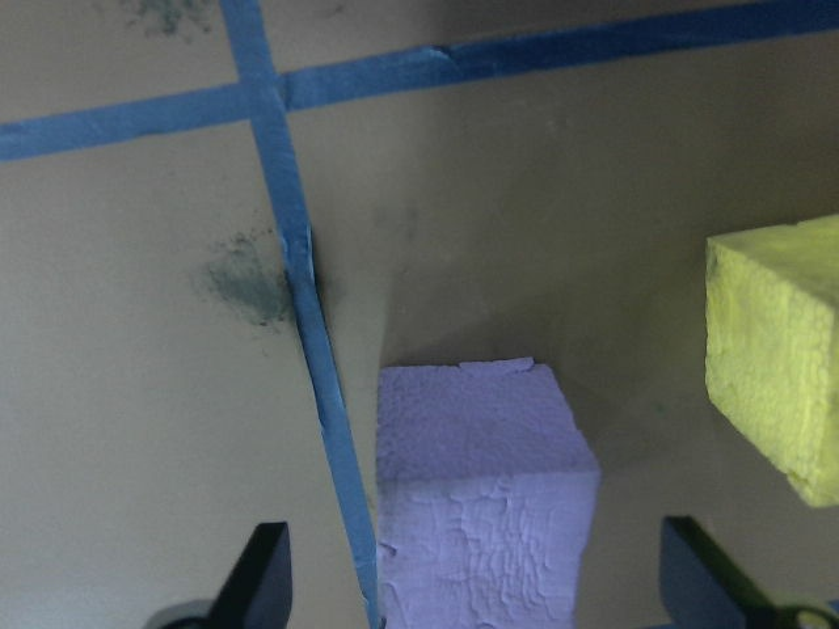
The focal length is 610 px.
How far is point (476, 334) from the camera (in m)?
0.200
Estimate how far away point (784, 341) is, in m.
0.159
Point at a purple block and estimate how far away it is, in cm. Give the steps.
Position in the image: (479, 503)
Endpoints: (378, 493), (597, 493)
Apparent size = 597 - 378 = 219 px
Physical size ~ 5.5 cm
Distance = focal length * physical size / apparent size = 610 * 5.5 / 219 = 15.3 cm
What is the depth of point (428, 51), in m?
0.165
